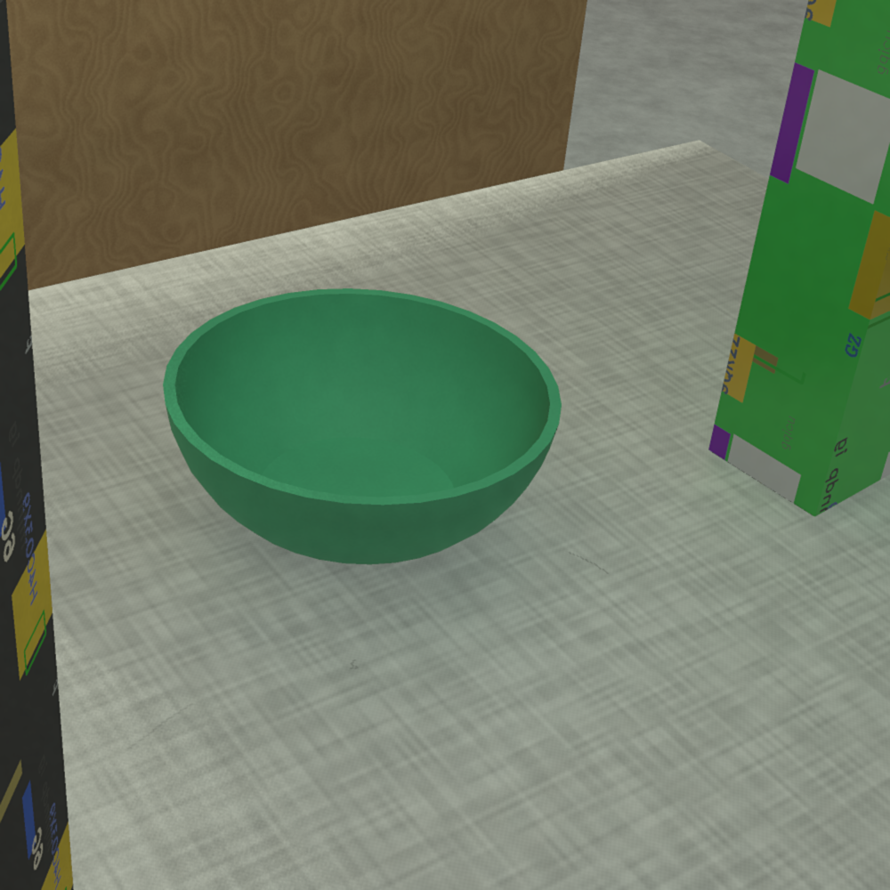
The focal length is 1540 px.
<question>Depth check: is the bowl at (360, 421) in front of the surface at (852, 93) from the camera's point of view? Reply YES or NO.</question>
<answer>NO</answer>
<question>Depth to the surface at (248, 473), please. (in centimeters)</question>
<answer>36.0</answer>
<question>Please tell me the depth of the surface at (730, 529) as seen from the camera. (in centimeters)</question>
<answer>42.4</answer>
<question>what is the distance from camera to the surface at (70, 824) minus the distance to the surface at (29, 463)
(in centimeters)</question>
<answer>9.5</answer>
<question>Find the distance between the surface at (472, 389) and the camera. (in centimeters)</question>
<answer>43.2</answer>
